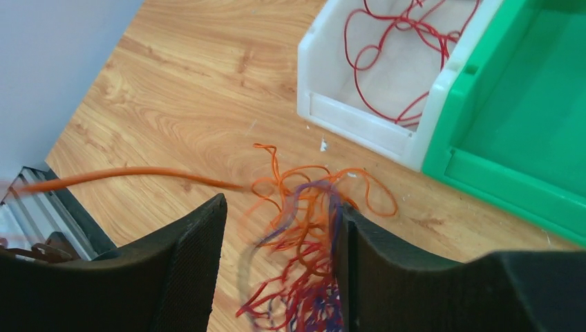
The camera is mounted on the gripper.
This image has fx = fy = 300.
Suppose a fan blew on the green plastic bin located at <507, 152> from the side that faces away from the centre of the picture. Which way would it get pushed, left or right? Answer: left
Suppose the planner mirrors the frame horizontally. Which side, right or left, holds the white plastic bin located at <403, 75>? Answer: left
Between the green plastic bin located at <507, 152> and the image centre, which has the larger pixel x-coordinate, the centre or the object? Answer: the object
